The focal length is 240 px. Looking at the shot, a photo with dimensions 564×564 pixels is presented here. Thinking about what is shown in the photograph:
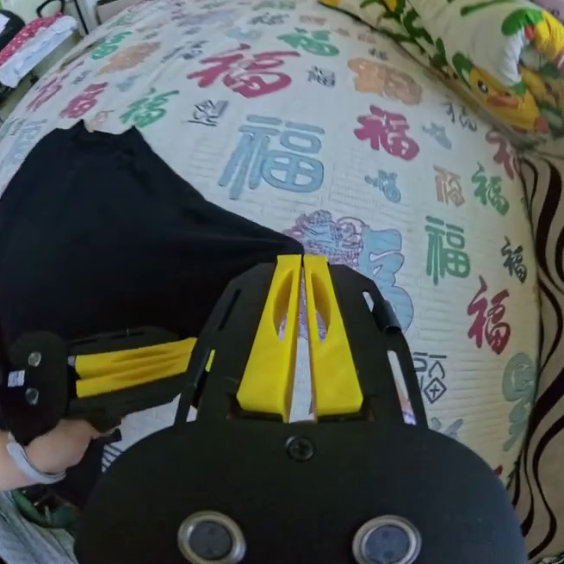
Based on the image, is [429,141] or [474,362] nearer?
[474,362]

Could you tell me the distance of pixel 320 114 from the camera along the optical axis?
13.70 inches

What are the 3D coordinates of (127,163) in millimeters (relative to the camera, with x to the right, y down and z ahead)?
(-244, -177, 307)

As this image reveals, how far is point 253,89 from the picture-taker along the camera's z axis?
35.5 cm

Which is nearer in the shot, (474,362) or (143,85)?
(474,362)

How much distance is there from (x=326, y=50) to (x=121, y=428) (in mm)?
815

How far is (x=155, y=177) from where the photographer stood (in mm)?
305

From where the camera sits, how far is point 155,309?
273 mm

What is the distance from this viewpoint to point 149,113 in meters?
0.337

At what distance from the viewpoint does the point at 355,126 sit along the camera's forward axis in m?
0.347

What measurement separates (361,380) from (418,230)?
322 mm

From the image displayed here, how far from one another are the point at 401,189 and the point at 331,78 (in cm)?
28.8

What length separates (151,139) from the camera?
1.059ft

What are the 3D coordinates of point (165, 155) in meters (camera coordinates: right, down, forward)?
(-0.182, -0.187, 0.316)

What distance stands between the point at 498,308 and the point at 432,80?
592mm

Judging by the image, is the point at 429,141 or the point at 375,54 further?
the point at 375,54

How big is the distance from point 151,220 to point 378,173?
1.097 ft

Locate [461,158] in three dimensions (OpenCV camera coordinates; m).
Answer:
(0.355, -0.241, 0.356)

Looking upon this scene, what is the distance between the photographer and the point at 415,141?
353 mm

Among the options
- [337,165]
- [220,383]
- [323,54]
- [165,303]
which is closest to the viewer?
[220,383]

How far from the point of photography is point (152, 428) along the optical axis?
0.803ft

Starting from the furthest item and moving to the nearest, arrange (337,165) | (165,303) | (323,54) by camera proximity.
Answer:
(323,54) > (337,165) > (165,303)

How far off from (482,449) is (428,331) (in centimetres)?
24.2
